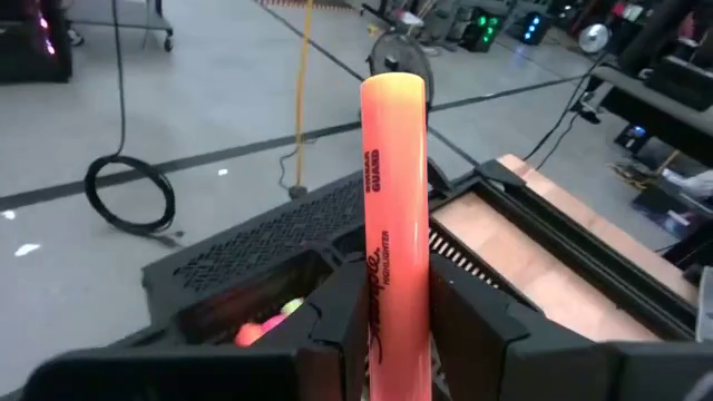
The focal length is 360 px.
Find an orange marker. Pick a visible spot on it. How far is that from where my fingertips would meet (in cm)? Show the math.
Where the fingertips would meet: at (393, 267), depth: about 11.0 cm
Orange marker: at (392, 90), depth: about 9.2 cm
Ahead = object depth - fingertip depth = 9.2 - 11.0 = -1.8 cm
Right of the fingertips: about -0.2 cm
Down from the fingertips: about -4.8 cm
Distance = sqrt(ahead^2 + right^2 + down^2) = sqrt((-1.8)^2 + (-0.2)^2 + (-4.8)^2) = 5.1 cm
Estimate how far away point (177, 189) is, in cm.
146.6
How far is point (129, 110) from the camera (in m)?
1.75
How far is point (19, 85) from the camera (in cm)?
164.5
